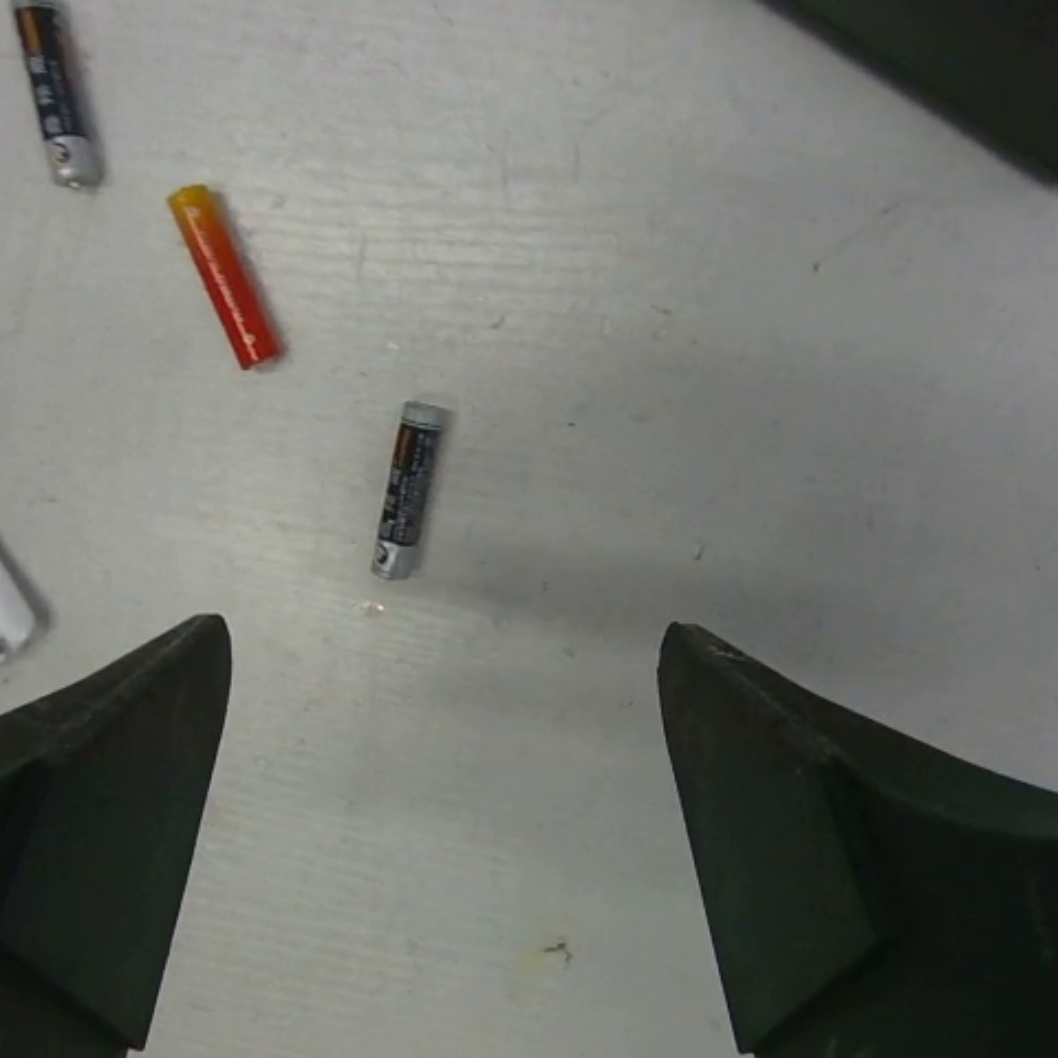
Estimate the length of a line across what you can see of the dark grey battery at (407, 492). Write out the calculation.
Actual size ~ 4.3 cm
Edges: (390, 577), (426, 404)
Size in pixels = sqrt((426 - 390)**2 + (577 - 404)**2) = 177 px
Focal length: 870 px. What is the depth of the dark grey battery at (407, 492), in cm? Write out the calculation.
Depth = focal length * actual size / size in pixels = 870 * 4.3 / 177 = 21.1 cm
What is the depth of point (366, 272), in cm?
20.4
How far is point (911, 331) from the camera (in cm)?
18.9
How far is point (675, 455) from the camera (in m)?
0.20
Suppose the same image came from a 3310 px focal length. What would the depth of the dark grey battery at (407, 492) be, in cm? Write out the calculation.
Depth = focal length * actual size / size in pixels = 3310 * 4.3 / 177 = 80.4 cm
